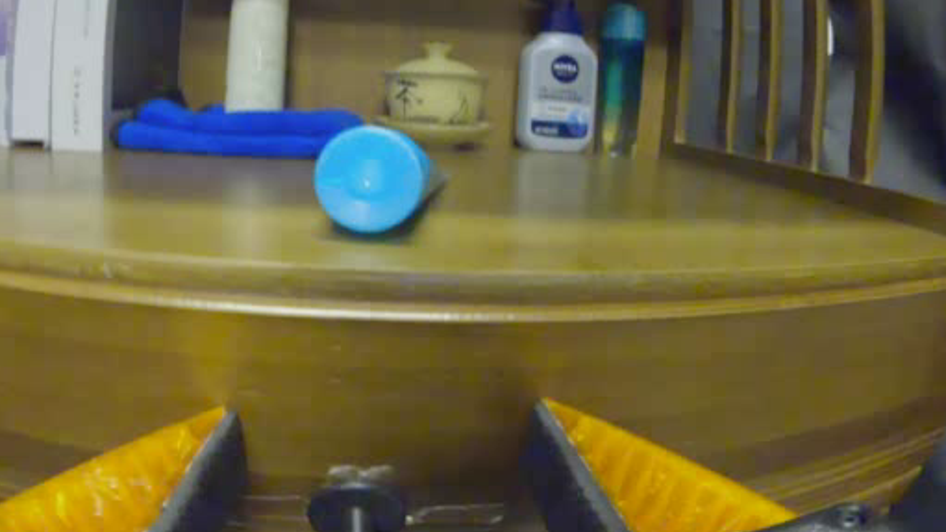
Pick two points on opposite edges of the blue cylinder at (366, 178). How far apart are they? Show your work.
Actual span ≈ 3.4 cm
Edge pixels: (324, 148), (419, 216)
Apparent span = √((419 - 324)² + (216 - 148)²) = 117 px
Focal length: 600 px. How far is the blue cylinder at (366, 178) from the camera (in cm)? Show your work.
Depth = focal length × actual span / apparent span = 600 × 3.4 / 117 = 17.4 cm
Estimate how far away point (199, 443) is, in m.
0.120
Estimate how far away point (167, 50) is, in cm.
43.3
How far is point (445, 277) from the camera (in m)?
0.138
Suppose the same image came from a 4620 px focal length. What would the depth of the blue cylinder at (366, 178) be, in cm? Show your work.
Depth = focal length × actual span / apparent span = 4620 × 3.4 / 117 = 134.3 cm
